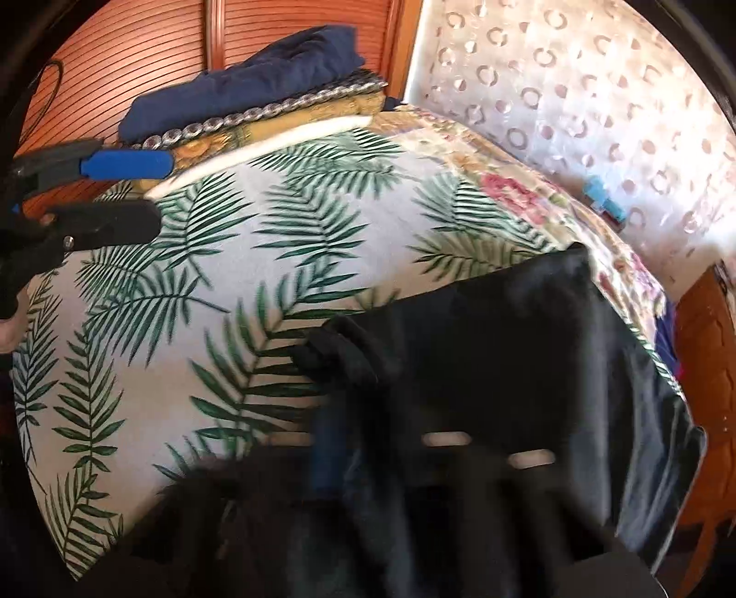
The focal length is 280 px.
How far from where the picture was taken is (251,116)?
7.52 inches

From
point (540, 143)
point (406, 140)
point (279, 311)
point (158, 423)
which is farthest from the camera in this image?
point (540, 143)

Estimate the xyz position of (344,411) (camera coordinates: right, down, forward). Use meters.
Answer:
(-0.007, 0.034, 0.100)

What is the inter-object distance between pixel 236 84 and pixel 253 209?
0.124m

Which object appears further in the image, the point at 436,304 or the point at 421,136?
the point at 421,136

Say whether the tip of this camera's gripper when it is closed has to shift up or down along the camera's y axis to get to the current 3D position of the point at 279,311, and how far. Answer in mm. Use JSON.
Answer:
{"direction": "up", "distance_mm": 39}

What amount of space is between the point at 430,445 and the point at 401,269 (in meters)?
0.113

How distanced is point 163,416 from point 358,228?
162 mm

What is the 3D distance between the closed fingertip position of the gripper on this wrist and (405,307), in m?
0.051

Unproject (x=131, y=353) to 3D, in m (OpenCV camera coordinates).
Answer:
(-0.126, 0.020, 0.117)

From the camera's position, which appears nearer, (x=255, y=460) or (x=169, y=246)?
(x=255, y=460)

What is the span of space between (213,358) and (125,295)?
85 millimetres

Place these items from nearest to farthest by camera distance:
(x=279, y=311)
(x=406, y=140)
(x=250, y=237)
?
(x=279, y=311)
(x=250, y=237)
(x=406, y=140)

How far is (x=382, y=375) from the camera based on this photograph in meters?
0.116

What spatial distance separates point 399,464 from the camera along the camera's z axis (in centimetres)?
7.7

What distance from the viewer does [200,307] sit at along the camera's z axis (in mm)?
140

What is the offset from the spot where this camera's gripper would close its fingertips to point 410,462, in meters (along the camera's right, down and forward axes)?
(0.013, 0.007, -0.052)

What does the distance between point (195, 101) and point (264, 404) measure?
0.785 feet

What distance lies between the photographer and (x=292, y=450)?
81 millimetres

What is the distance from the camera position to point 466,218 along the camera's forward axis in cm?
21.0

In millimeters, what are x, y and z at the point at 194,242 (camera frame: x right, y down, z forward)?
(-114, -50, 165)

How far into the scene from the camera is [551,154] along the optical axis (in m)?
1.293

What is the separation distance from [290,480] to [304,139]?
0.284 metres

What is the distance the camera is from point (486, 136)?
1.532 metres

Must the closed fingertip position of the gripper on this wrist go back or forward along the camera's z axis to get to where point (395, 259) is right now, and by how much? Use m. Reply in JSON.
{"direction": "forward", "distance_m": 0.045}

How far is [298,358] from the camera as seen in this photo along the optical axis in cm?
12.9
